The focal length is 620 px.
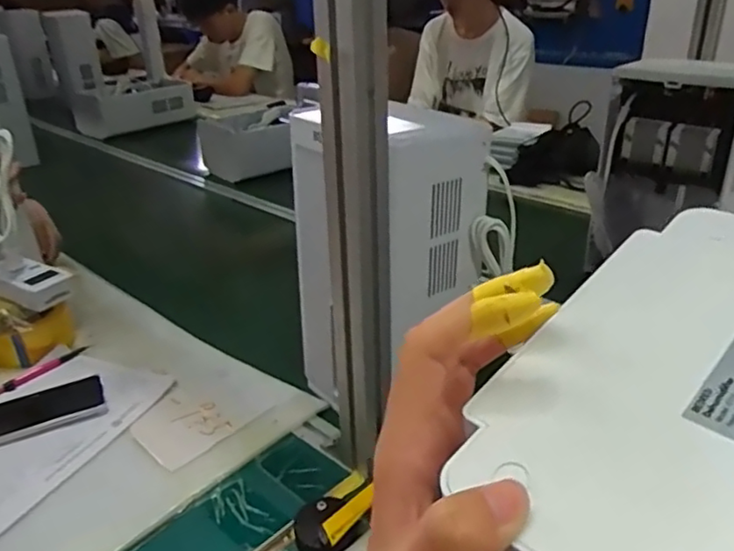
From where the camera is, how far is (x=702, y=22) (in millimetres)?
1056

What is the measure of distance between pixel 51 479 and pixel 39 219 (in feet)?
1.99

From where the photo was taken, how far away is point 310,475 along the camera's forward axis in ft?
2.17

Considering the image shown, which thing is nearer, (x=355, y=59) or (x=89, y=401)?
(x=355, y=59)

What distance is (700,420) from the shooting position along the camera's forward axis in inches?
7.62

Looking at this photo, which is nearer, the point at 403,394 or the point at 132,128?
the point at 403,394

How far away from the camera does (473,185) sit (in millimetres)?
631

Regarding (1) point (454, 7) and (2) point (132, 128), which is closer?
(1) point (454, 7)

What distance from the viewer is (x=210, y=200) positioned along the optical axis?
1.59 metres

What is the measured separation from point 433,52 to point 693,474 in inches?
80.50

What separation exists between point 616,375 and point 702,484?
43mm

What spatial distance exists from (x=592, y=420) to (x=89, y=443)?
0.67 m

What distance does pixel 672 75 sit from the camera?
89.7cm

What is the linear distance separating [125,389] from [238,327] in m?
0.42

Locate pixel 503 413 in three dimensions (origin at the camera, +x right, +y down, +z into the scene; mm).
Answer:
(47, 47, 209)

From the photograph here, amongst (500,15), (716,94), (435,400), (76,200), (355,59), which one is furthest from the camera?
(500,15)

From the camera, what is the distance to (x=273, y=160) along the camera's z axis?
167.5 centimetres

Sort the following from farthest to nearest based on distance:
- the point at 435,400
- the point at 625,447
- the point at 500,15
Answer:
the point at 500,15, the point at 435,400, the point at 625,447

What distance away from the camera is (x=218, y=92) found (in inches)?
103.70

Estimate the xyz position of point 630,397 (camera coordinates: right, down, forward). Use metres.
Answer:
(0.087, 0.040, 0.202)

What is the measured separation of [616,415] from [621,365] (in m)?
0.02

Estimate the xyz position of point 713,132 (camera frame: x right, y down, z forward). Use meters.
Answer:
(0.513, -0.211, 0.904)

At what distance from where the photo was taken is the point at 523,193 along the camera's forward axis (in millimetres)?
1400
